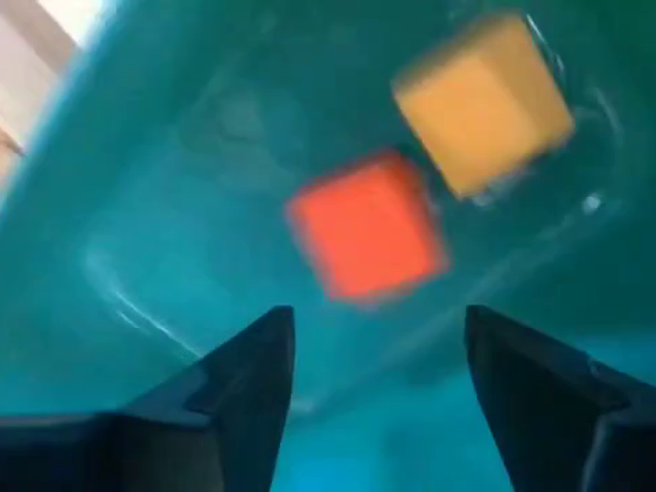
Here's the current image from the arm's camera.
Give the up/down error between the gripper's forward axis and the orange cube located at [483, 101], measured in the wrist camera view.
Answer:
Up 51 millimetres.
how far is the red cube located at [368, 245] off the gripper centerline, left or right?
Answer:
Left 4 millimetres.
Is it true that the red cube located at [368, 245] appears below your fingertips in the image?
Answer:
No.
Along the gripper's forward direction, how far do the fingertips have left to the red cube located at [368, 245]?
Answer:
~12 millimetres.
